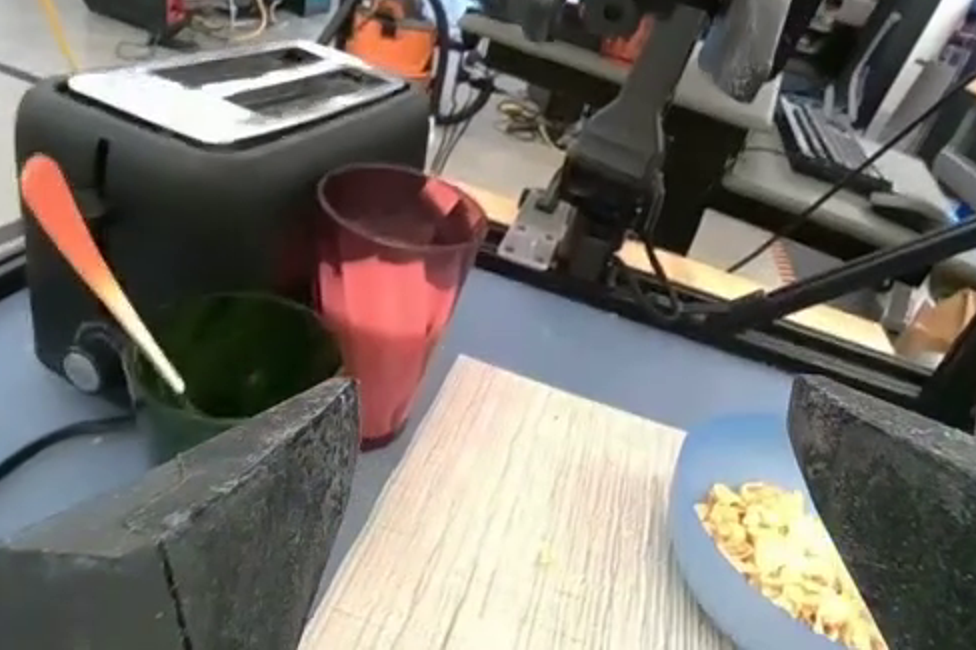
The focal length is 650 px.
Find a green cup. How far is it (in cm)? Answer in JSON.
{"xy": [249, 343], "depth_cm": 31.9}
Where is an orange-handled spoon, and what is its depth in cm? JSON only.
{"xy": [45, 189], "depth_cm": 23.2}
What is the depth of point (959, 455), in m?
0.07
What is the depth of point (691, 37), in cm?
52.8
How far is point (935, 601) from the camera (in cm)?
7.6
